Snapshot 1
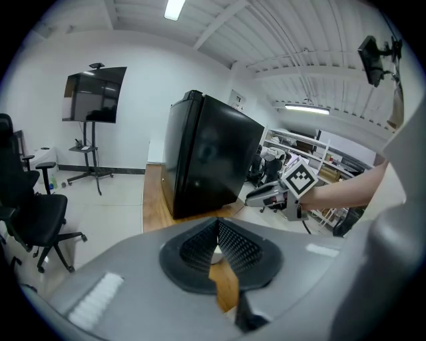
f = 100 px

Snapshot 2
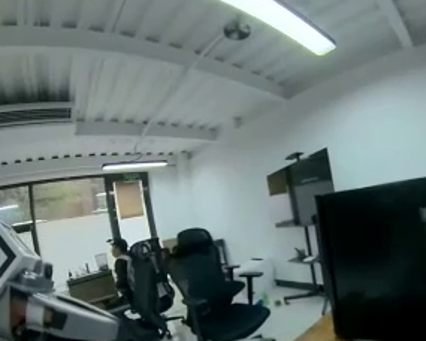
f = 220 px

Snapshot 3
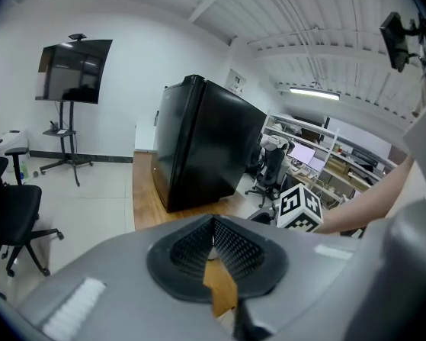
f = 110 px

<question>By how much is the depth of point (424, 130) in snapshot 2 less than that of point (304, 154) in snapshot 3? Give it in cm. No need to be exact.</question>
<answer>64 centimetres</answer>
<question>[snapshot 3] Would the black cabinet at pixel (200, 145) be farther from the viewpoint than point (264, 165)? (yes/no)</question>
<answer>no</answer>
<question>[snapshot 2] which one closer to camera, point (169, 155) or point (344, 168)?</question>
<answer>point (344, 168)</answer>
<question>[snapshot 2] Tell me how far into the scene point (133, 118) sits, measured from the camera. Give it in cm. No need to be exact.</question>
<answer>389 centimetres</answer>
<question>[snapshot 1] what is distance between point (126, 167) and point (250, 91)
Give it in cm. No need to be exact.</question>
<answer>329 centimetres</answer>
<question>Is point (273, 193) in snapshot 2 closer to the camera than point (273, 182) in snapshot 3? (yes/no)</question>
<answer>no</answer>
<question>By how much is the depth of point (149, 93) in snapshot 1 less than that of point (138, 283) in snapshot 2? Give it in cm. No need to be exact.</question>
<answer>66 centimetres</answer>
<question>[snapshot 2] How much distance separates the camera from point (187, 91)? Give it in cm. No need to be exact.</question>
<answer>329 centimetres</answer>
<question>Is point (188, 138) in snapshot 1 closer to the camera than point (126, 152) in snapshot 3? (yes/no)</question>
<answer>yes</answer>
